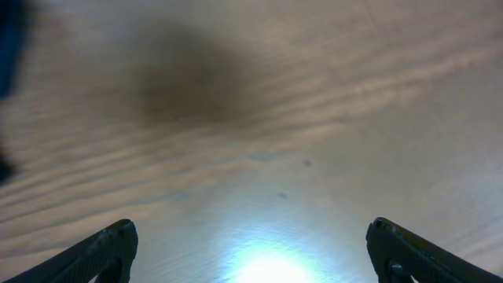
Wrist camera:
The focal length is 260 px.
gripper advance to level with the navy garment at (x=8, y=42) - 159 millimetres
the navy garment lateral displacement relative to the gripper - left 208 millimetres
